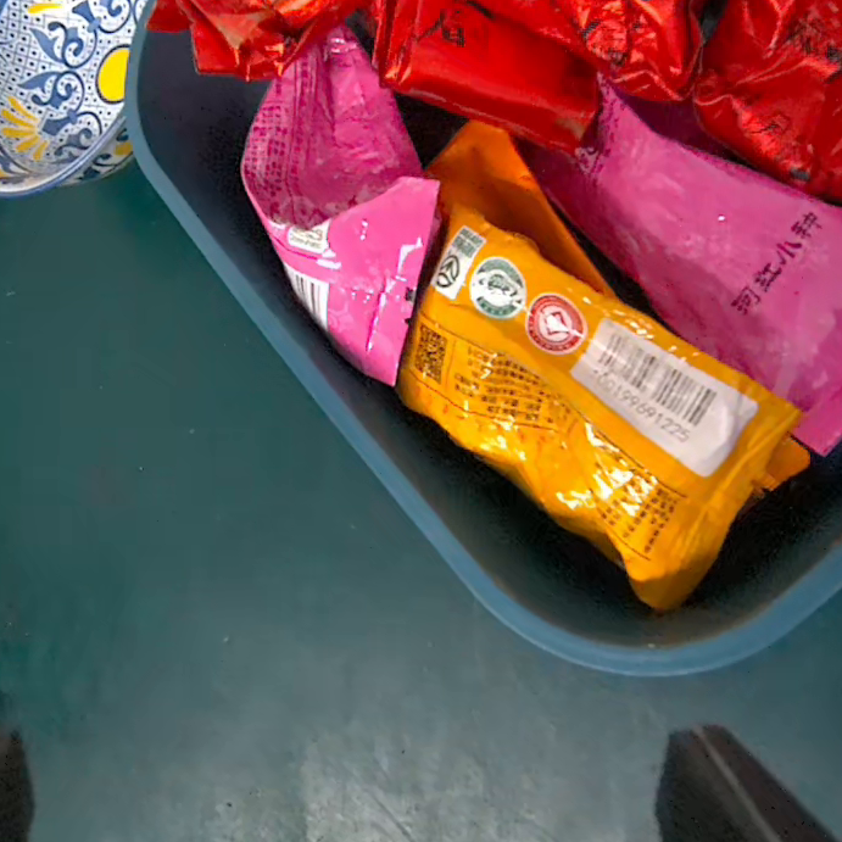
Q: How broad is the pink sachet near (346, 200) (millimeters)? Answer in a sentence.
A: Side to side, the width of the pink sachet near (346, 200) is about 44 mm.
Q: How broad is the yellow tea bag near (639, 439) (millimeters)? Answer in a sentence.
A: Side to side, the width of the yellow tea bag near (639, 439) is about 51 mm.
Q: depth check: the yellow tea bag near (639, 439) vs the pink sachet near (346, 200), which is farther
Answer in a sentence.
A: Ranking the yellow tea bag near (639, 439) and the pink sachet near (346, 200) by depth, the farther comes out as the pink sachet.
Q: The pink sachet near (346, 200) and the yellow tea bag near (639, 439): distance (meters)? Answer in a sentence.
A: A straight line from the pink sachet near (346, 200) to the yellow tea bag near (639, 439) would be 0.105 m long.
